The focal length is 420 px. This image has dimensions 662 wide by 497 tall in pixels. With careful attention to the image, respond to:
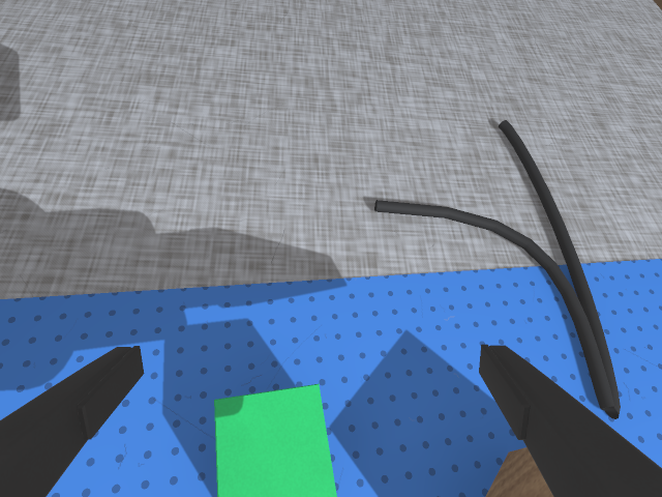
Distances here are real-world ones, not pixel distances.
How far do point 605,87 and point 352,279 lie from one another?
27.4 cm

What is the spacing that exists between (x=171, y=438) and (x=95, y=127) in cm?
17.4

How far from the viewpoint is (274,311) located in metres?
0.188

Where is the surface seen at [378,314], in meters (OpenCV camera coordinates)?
(0.022, 0.031, 0.194)

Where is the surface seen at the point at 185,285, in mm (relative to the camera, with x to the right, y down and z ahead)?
(-66, 17, 190)

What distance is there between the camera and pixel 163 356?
171 millimetres

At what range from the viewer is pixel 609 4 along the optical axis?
402 millimetres

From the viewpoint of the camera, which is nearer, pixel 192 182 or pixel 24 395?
pixel 24 395

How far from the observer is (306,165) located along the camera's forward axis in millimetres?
239

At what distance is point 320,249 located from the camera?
21.0cm

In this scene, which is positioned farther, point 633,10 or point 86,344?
point 633,10

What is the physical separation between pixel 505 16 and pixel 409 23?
95mm

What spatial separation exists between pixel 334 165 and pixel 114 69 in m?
0.153

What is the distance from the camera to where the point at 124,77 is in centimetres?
25.8

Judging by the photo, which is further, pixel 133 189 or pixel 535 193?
pixel 535 193

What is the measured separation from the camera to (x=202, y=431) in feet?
0.518

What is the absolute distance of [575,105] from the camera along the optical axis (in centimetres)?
30.5
